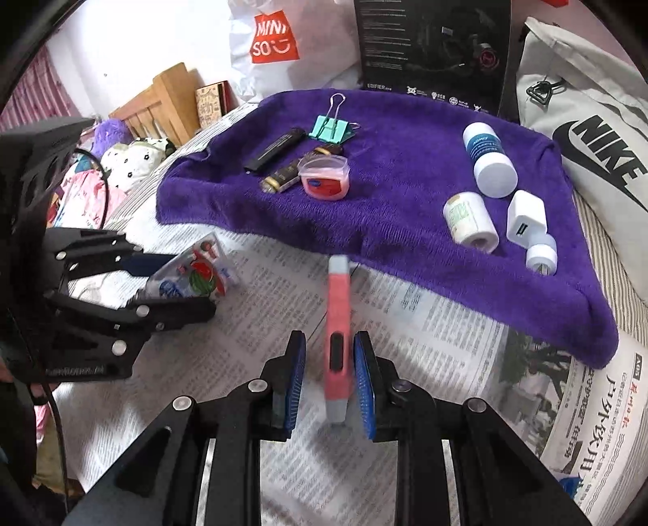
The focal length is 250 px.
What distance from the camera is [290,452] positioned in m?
0.099

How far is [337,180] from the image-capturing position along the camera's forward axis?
162 mm

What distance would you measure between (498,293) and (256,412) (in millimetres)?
120

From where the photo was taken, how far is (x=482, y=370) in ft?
0.354

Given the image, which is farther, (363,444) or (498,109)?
(498,109)

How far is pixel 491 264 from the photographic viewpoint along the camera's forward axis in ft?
0.324

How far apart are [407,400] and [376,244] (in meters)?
0.079

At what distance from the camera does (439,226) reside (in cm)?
15.4

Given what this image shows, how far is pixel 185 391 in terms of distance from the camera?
119 millimetres

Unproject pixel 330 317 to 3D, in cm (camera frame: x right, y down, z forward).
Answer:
(0.0, 2.0, 12.0)

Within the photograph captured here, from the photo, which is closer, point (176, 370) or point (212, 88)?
point (176, 370)

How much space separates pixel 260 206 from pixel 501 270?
0.141 metres

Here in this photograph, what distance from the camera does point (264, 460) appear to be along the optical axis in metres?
0.097

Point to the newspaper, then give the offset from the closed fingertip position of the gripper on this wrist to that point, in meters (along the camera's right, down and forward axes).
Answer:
[446,344], offset (0.061, 0.000, -0.010)

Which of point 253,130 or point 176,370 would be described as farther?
point 253,130

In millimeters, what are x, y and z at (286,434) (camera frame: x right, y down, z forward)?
(-13, 49, 64)

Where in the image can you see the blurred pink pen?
[338,340]

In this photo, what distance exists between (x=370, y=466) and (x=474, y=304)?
0.330ft

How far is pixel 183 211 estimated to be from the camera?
19.4 cm
